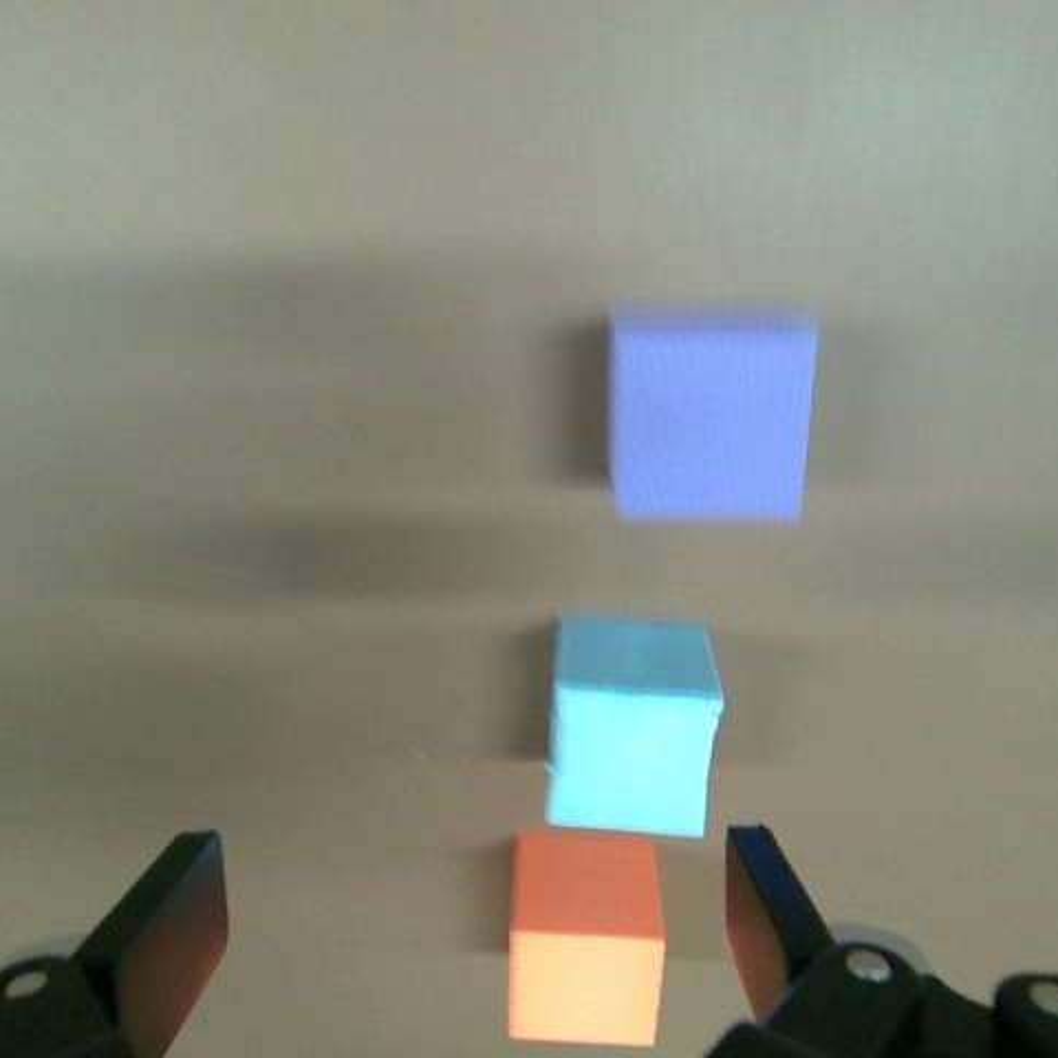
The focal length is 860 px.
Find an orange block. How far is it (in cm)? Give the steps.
Location: (587, 966)
Endpoints: (509, 936), (666, 942)
Size in the image = √((666 − 509)² + (942 − 936)²) = 157 px
Actual size ≈ 6.6 cm
Depth = focal length × actual size / size in the image = 860 × 6.6 / 157 = 36.2 cm
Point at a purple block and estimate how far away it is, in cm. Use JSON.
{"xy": [710, 413], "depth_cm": 27.2}
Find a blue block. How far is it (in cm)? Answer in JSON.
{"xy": [633, 724], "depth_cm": 31.6}
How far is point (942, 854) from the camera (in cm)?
39.5
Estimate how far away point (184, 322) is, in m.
0.33
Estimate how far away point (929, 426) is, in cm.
32.7
